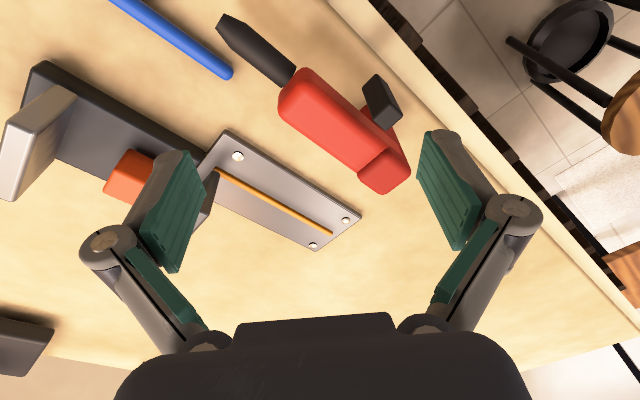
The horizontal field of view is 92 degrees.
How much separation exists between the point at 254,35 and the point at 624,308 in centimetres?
126.4

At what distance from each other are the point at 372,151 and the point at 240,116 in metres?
0.193

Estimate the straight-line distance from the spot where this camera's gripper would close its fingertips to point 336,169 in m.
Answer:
0.356

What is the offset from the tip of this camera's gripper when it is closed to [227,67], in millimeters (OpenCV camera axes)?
(-102, -137, 222)

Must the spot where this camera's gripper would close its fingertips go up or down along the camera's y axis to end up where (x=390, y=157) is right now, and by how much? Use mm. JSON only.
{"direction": "up", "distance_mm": 29}

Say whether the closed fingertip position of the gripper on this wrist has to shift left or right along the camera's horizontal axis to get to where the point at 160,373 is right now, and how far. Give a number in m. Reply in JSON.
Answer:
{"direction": "left", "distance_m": 0.022}

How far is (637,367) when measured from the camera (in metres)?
2.396

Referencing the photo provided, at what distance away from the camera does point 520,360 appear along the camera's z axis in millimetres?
1176

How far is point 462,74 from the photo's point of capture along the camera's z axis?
1.419 meters

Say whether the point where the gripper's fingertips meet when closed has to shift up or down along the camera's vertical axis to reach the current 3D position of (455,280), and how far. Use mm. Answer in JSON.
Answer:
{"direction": "down", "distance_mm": 36}

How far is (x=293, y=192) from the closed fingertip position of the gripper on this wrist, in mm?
368

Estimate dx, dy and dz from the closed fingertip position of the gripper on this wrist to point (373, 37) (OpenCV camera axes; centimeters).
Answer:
(6.8, -17.7, 23.2)

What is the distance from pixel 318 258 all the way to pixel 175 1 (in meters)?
0.488

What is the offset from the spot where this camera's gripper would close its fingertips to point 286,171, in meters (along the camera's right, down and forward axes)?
(-0.046, -0.027, 0.336)

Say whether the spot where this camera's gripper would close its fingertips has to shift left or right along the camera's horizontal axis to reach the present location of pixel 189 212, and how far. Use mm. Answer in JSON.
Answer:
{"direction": "left", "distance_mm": 47}

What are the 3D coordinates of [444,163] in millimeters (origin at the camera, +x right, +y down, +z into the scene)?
(45, -13, 111)

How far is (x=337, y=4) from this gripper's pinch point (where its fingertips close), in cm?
28.8

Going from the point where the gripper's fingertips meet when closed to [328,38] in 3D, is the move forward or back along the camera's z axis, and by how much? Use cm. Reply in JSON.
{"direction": "forward", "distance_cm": 22.0}

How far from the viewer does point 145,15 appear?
0.311 m

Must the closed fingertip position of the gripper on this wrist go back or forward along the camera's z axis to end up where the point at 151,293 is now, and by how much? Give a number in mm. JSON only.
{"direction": "back", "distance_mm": 56}
